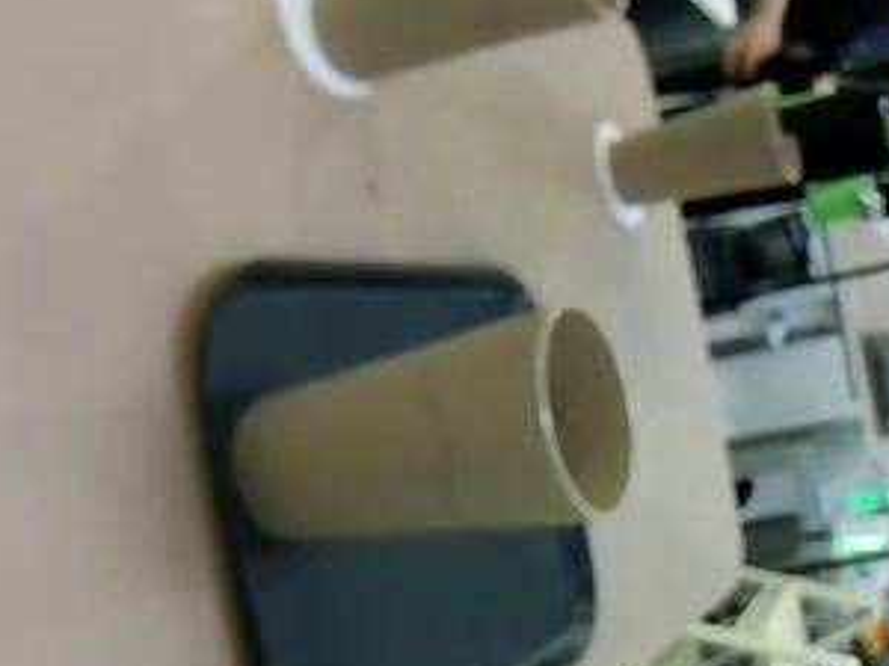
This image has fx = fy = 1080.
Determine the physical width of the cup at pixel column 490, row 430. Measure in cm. 7.2 centimetres
